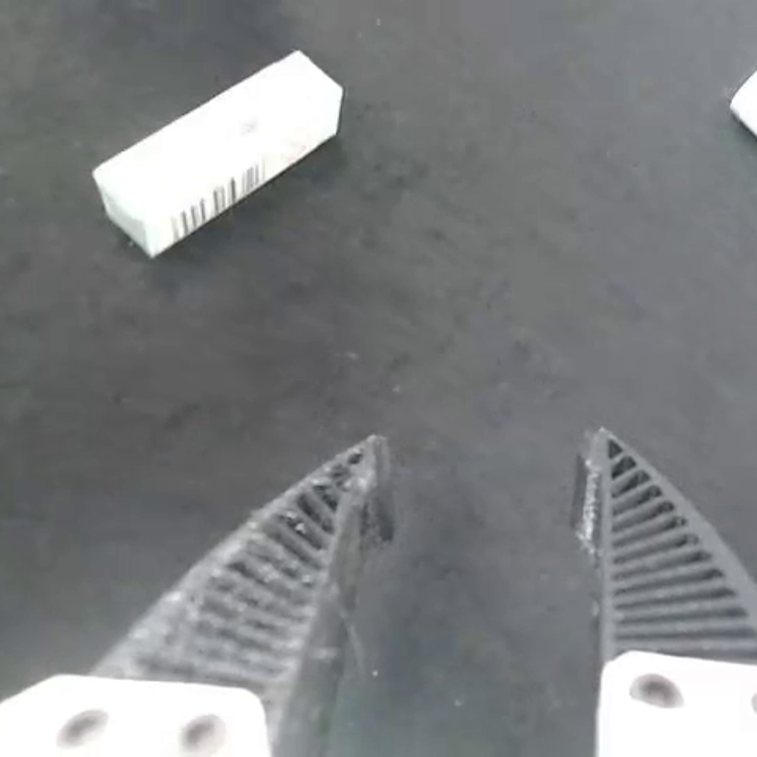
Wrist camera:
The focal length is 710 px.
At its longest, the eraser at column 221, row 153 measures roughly 6.1 centimetres.
